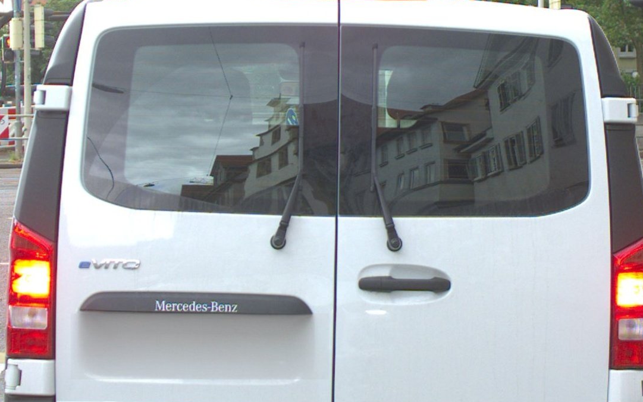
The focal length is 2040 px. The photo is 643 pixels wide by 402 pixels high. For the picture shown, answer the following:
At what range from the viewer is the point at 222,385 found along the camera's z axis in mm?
5441

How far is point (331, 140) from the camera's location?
541 cm

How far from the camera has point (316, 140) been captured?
541cm

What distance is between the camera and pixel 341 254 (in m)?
5.44

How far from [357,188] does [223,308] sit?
0.48 metres

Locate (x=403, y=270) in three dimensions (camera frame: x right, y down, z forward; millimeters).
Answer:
(219, 186, 5452)

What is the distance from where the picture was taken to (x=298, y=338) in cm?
548

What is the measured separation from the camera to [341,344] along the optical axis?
5.48 metres

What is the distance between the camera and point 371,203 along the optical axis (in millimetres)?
5490

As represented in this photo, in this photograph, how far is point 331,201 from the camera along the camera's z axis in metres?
5.44

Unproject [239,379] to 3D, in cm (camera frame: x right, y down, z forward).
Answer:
(-22, 47, 541)

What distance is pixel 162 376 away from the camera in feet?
17.8

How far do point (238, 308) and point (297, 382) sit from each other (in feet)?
0.82

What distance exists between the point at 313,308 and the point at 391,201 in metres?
0.35

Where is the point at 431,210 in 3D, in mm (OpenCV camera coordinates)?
(296, 26, 5490)
